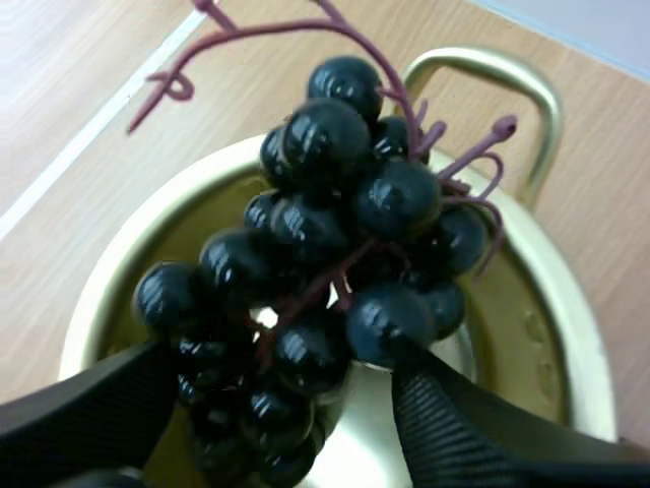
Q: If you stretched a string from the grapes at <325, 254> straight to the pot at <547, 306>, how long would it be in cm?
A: I get 6.4 cm.
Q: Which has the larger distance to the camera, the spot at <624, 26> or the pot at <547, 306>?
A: Farther: the spot at <624, 26>
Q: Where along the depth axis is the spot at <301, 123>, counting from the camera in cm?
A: About 7.8 cm from the camera.
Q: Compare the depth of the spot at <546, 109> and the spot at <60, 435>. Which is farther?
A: I'd go with the spot at <546, 109>.
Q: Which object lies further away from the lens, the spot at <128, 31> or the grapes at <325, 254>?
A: The spot at <128, 31> lies farther out.
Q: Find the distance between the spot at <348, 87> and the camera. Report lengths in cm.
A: Maybe 8.6 cm.
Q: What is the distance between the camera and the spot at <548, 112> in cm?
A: It's 10.6 cm away.
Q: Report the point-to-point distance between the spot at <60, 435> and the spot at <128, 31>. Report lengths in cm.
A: approx 27.8 cm
